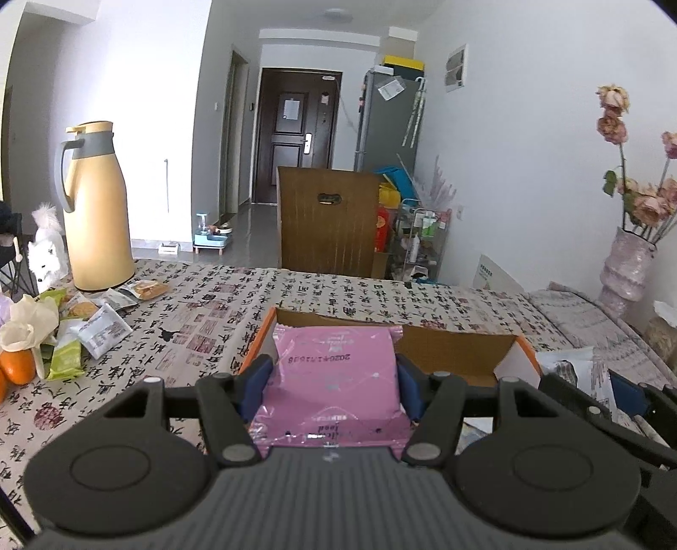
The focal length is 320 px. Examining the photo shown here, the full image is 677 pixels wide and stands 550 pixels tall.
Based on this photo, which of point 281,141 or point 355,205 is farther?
point 281,141

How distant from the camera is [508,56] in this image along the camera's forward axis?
111.9cm

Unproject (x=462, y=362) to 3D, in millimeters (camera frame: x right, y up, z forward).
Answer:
(173, -106, 389)

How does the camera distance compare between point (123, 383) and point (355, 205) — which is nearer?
point (123, 383)

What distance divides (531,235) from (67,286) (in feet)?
4.939

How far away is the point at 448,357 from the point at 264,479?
1.247 ft

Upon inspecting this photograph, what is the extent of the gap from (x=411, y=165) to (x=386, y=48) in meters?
1.640

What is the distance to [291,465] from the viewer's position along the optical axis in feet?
0.182

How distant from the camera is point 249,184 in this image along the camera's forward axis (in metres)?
4.330

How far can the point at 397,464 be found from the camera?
0.181ft

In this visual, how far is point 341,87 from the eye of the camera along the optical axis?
392.9 centimetres

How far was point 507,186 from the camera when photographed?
51.06 inches

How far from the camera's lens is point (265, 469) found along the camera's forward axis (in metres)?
0.053

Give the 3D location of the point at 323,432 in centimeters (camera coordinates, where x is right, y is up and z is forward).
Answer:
(-0.4, -5.8, 11.4)

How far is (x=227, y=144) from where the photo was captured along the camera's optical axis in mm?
3329

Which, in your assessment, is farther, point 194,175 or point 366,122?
point 366,122

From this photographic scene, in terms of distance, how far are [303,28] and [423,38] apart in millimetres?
1824

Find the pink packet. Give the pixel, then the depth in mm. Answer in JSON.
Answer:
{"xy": [334, 377], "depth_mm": 130}

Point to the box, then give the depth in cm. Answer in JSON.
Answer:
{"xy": [457, 343], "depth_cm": 37.6}
